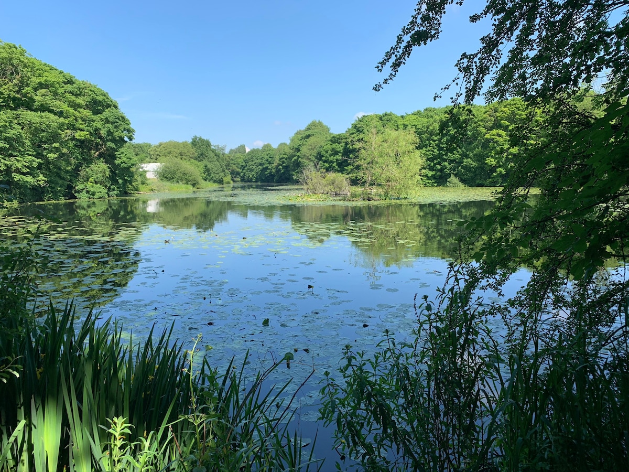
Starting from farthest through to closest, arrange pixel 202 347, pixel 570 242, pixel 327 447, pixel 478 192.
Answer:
pixel 478 192 > pixel 202 347 > pixel 327 447 > pixel 570 242

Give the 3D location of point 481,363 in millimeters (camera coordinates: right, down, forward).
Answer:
(879, 672, 1882)

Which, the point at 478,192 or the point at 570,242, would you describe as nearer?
the point at 570,242

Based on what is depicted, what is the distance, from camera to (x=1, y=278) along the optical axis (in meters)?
2.34

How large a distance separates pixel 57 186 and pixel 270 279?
79.5 feet

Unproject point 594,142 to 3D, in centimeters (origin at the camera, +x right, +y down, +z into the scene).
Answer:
(139, -47, 178)

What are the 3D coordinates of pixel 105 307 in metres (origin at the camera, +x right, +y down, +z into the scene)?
(-3.15, 1.07, 5.39)

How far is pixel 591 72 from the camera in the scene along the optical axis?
2.62 metres

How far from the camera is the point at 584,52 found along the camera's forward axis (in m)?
2.43

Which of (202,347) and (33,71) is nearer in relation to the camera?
(202,347)

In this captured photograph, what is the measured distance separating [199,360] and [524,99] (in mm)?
3961

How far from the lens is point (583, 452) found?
52.1 inches

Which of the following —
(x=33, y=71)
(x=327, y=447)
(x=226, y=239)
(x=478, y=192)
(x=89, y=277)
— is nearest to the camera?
(x=327, y=447)

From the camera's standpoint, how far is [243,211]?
19.1 metres

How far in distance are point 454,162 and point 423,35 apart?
39185 millimetres

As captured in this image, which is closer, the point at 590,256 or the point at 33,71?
the point at 590,256

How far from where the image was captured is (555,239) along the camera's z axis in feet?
8.14

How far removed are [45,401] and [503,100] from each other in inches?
161

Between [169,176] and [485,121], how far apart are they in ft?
126

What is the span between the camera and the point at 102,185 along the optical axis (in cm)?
2912

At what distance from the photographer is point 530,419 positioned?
160 centimetres

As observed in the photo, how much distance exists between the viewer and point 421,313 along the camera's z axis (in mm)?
2174

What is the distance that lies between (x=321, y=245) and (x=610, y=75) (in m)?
7.82
